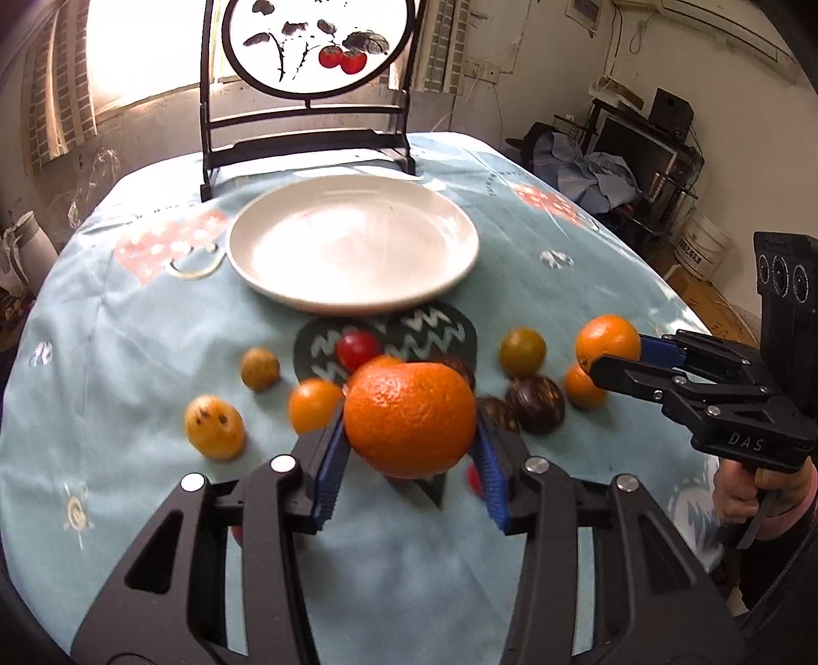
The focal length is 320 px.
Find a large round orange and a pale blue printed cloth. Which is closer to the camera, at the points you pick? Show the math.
Large round orange: pixel (410, 416), depth ≈ 8.7 cm
Pale blue printed cloth: pixel (404, 580), depth ≈ 13.0 cm
Comparison: 8.7 < 13.0
Closer: large round orange
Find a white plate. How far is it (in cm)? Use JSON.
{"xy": [331, 243], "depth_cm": 31.5}
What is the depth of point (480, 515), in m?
0.161
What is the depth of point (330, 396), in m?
0.175
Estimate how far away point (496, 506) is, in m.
0.072
